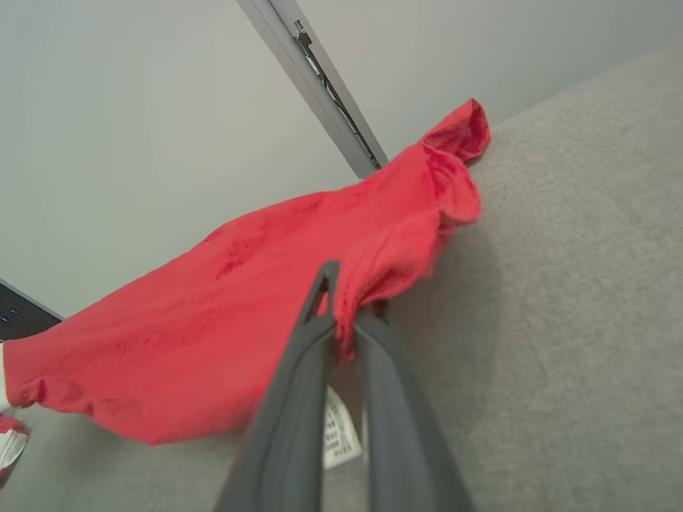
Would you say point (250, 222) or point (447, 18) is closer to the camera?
point (250, 222)

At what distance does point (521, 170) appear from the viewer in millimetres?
220

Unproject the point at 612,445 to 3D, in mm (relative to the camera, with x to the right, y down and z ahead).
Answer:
(87, 61, 106)

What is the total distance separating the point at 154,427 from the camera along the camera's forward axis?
0.531 ft

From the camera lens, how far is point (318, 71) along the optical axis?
51.2cm

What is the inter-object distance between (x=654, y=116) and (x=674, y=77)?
48 millimetres

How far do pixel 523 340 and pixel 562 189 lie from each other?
0.099 metres

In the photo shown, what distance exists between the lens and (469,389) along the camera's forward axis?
14.2 cm

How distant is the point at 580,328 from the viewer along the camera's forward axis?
0.441 feet

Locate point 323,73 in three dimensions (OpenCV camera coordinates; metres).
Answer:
(-0.027, -0.273, 0.511)

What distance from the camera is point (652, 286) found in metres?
0.130

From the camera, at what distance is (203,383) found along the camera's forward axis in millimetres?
166

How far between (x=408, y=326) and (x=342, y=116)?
18.08 inches

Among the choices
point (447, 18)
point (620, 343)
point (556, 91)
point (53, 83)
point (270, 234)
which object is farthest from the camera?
point (53, 83)

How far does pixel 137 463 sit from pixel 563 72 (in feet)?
2.123

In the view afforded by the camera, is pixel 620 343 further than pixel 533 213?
No

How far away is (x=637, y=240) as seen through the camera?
145mm

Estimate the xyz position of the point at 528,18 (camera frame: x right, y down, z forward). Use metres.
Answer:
(0.244, -0.311, 0.434)

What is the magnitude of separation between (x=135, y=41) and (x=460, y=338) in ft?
1.956

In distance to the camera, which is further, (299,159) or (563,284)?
(299,159)

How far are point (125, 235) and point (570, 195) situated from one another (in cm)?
82.6

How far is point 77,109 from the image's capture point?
567mm

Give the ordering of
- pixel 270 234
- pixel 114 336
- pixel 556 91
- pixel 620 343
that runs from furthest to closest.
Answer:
pixel 556 91
pixel 270 234
pixel 114 336
pixel 620 343
